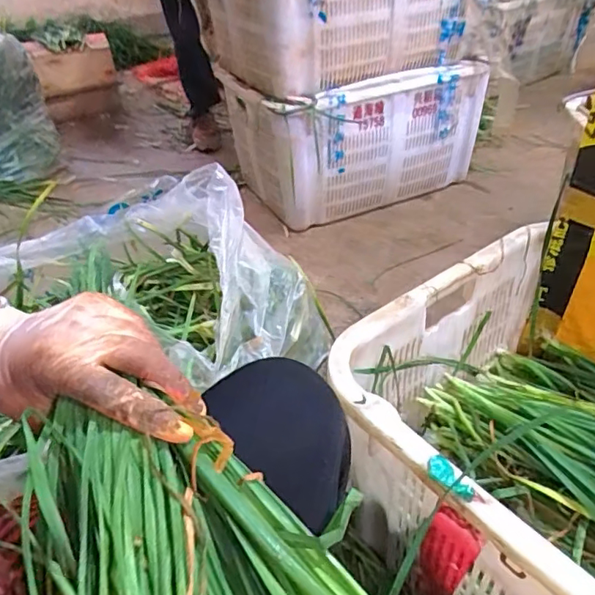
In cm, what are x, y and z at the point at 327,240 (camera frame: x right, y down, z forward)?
(8.3, -15.9, 151.5)

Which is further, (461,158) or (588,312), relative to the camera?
(461,158)

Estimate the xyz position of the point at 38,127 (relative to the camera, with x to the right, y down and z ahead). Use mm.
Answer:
(-956, -626, 2002)

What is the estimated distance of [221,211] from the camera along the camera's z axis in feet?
2.05

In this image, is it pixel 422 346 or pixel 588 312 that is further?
pixel 588 312

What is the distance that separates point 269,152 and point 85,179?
2.682 feet

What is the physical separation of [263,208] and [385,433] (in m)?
1.19

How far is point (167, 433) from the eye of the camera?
298 mm

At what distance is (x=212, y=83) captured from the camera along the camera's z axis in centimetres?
206.8

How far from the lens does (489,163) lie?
6.596ft

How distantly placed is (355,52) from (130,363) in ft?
3.83

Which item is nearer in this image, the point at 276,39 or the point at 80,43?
the point at 276,39

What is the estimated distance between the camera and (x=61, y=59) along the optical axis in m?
2.31

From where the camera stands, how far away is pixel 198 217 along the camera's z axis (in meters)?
0.76

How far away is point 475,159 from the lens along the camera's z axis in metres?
2.02

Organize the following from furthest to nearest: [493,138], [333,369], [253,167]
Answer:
1. [493,138]
2. [253,167]
3. [333,369]

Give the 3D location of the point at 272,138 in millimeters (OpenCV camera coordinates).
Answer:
(-65, -406, 1389)

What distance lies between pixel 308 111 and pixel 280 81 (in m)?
0.09

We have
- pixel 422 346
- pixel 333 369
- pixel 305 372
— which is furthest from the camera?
pixel 422 346

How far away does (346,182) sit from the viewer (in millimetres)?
1513

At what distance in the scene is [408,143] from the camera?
4.987 ft

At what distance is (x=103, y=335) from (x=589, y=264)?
0.69 m

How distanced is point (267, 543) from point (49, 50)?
2.61 m
